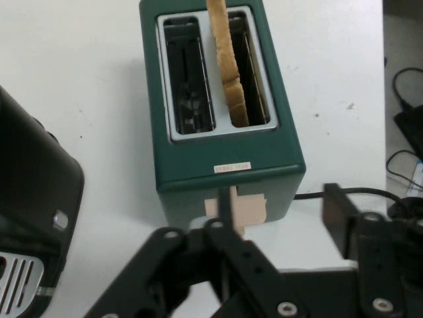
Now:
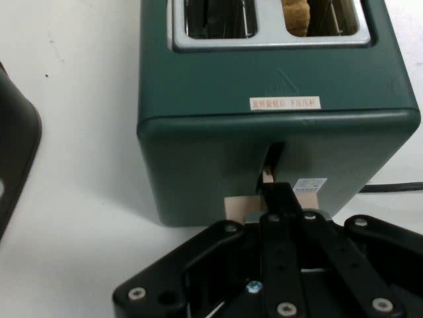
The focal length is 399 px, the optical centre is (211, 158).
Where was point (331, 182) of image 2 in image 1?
[270, 200]
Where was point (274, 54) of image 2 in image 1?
[225, 139]
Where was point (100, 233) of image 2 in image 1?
[132, 243]
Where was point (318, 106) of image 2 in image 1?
[249, 167]
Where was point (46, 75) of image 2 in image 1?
[81, 137]
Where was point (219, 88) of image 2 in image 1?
[197, 162]
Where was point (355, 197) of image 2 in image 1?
[299, 202]
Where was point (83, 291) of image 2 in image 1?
hidden
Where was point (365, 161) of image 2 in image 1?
[285, 189]
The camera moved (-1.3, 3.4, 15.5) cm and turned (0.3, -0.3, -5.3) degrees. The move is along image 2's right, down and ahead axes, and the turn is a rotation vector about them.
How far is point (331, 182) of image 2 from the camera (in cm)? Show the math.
Match in image 1: (270, 200)
Lens distortion: small
Without the rotation = (270, 200) rotated by (-0.3, 0.3, 5.3) degrees = (268, 208)
Disparity in x = 268 − 331 = -63 px
Pixels from centre = 268 − 211 = 57 px
Depth = (focal length × move right − pixels from centre × move ahead) / disparity = (399 × (-1.3) − 57 × 15.5) / (-63) = (-518.7 − 883.5) / (-63) = -1402.2 / (-63) = 22.3 cm
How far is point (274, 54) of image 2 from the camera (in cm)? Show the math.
Match in image 1: (225, 139)
Lens distortion: small
Without the rotation = (225, 139) rotated by (-0.3, 0.3, 5.3) degrees = (229, 143)
Disparity in y = 143 − 54 = 89 px
Pixels from centre = 143 − 158 = -15 px
Depth = (focal length × move down − pixels from centre × move ahead) / disparity = (399 × 3.4 − (-15) × 15.5) / 89 = (1356.6 − (-232.5)) / 89 = 1589.1 / 89 = 17.9 cm
